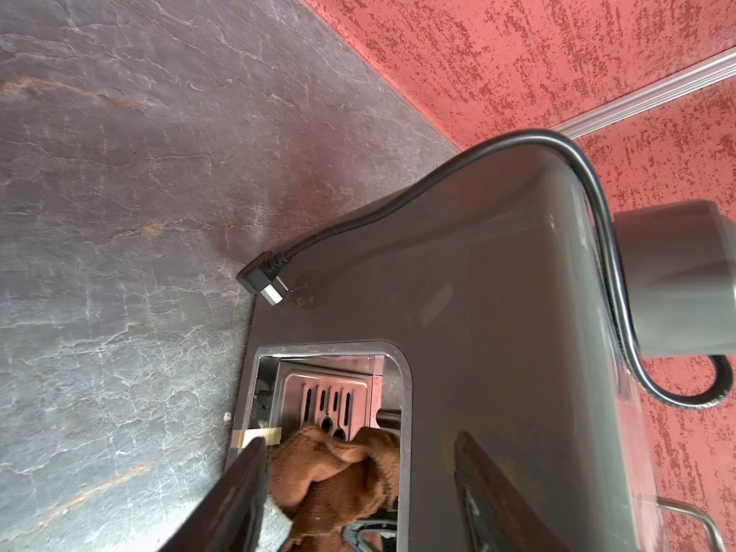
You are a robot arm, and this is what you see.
Distance from the jaw tips to the drip tray near (329, 397) along the approach axis, in inches? Round it. Answer in a sentence.
Answer:
It's 7 in.
can u tell if the drip tray near (329, 397) is left or right of gripper
Tell me briefly.
Answer:
Looks like left.
gap between jaw tips and the brown cloth near (335, 480), in inches? Round it. Tell me briefly.
Answer:
Something like 8 in.
